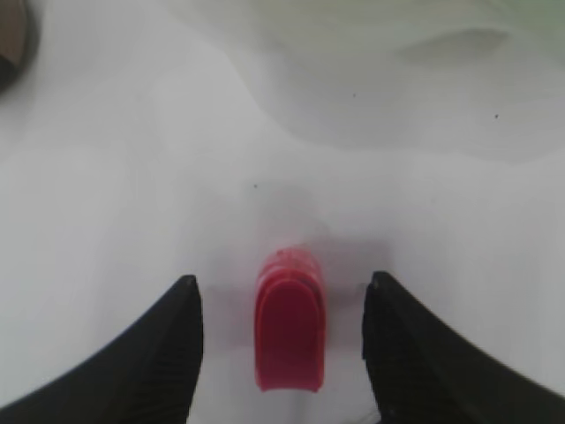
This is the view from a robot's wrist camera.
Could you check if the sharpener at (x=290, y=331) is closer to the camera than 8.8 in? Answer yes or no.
yes
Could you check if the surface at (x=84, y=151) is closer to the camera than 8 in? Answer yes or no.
yes
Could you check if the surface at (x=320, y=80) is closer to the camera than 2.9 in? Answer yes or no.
no
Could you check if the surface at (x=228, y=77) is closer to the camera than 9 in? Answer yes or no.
yes
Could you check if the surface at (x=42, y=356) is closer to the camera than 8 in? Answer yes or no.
yes
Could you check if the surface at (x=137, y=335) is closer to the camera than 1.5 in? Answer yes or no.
no
